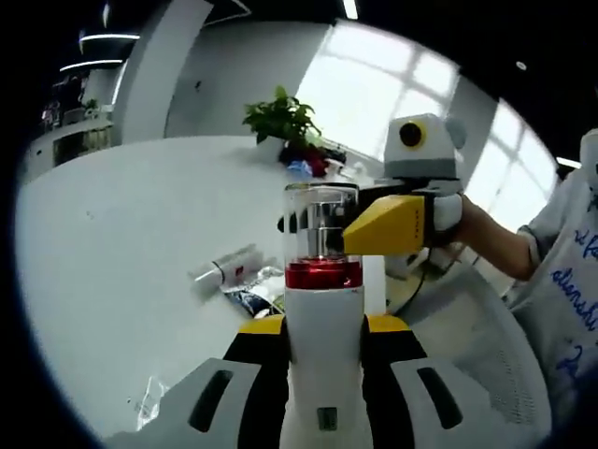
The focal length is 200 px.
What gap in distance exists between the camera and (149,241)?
0.775 ft

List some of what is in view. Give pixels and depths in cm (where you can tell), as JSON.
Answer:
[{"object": "crumpled clear wrapper", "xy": [251, 298]}, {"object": "white table", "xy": [122, 243]}, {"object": "small white tube", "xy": [224, 269], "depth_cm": 23.5}, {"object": "white pump bottle", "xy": [322, 318], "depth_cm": 8.2}, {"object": "clear cap", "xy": [319, 220]}, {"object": "potted plant", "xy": [282, 120], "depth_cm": 75.9}]

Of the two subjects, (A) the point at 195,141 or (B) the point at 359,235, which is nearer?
(B) the point at 359,235

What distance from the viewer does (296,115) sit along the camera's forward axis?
814 millimetres

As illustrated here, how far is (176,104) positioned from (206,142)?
2338mm

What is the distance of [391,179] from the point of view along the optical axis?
18.2 centimetres

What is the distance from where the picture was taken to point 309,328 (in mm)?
83

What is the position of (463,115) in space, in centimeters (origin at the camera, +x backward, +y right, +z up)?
(-155.2, 169.5, 134.4)

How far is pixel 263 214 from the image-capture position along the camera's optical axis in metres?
0.45

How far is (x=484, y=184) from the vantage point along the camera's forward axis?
69.34 inches

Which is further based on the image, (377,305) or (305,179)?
(305,179)

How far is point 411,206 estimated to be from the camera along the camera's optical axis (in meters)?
0.09

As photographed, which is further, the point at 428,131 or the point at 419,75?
the point at 419,75

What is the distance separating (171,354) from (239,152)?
944 mm

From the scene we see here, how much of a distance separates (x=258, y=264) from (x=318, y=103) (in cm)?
219.1

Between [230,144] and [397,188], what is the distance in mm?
1129

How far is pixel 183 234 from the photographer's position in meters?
0.29

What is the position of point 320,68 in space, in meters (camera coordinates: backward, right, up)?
(-1.731, 0.015, 1.872)
